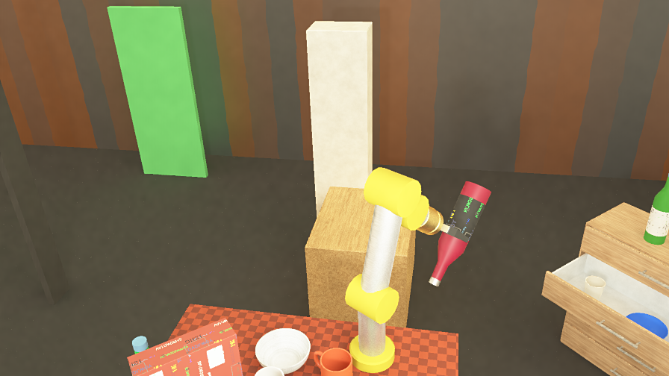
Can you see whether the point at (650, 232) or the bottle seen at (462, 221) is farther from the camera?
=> point at (650, 232)
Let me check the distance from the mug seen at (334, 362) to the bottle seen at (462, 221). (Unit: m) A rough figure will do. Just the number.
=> 0.5
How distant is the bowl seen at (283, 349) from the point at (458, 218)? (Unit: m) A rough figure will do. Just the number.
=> 0.6
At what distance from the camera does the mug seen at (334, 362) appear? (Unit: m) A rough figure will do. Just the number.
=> 1.4
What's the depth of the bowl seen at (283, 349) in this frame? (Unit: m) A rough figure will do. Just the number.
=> 1.5
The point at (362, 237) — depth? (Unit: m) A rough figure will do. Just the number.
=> 2.6
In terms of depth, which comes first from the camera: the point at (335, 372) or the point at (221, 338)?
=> point at (221, 338)
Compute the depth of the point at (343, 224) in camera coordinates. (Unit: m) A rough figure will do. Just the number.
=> 2.7
